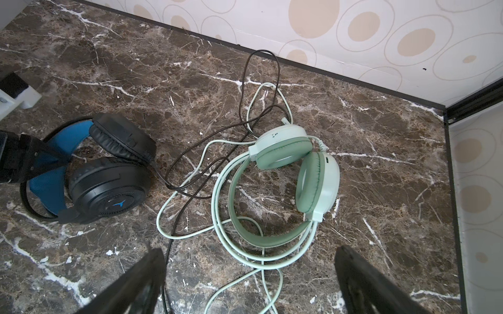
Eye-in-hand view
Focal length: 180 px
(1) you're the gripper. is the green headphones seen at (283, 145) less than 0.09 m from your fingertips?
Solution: Nope.
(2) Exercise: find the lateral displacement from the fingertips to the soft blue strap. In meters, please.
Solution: 0.325 m left, roughly.
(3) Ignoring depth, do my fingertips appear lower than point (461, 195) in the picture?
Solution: Yep.
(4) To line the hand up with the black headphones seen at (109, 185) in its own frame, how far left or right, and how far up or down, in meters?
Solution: The alignment correction needed for the black headphones seen at (109, 185) in the gripper's own frame is 0.195 m left and 0.058 m down.
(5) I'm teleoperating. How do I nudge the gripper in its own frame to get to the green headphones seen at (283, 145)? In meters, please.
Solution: In the end effector's own frame, reaching the green headphones seen at (283, 145) takes a move of 0.054 m right, 0.024 m down and 0.189 m forward.
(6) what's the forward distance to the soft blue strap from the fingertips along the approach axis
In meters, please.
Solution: Around 0.173 m to go.
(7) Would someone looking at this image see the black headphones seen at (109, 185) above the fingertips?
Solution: Yep.
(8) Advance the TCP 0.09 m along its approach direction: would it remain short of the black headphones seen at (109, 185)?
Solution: Yep.
